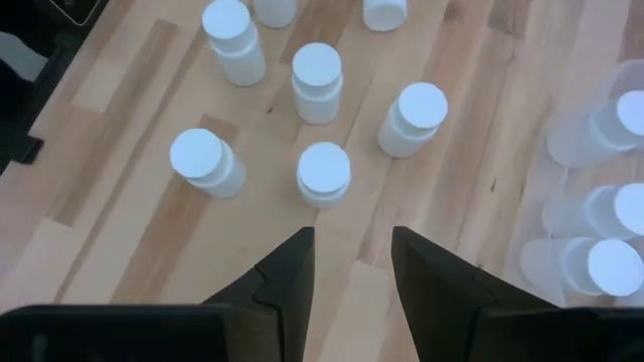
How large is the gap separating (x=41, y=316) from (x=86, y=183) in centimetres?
31.1

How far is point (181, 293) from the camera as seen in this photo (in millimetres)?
270

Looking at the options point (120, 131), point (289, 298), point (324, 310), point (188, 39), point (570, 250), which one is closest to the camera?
point (289, 298)

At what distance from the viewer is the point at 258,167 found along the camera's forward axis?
294 millimetres

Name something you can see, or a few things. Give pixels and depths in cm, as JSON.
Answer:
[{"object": "bin", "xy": [590, 149], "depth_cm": 26.2}]

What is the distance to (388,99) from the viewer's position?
0.309 m

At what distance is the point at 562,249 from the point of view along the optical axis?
0.753 feet

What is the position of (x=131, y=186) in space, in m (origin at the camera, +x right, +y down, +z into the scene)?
(-0.170, 0.003, 0.288)

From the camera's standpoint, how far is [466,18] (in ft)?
1.078

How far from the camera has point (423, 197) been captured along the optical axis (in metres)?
0.290

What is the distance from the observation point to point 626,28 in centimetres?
32.9

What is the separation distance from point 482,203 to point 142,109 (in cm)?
32.2

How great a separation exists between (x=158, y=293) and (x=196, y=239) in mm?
52

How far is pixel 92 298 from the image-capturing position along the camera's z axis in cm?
26.8

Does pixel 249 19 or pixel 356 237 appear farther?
pixel 356 237

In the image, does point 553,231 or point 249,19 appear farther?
point 553,231

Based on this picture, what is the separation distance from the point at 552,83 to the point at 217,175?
322 millimetres

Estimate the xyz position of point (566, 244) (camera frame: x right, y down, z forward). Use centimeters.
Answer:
(17.3, 4.4, 23.0)
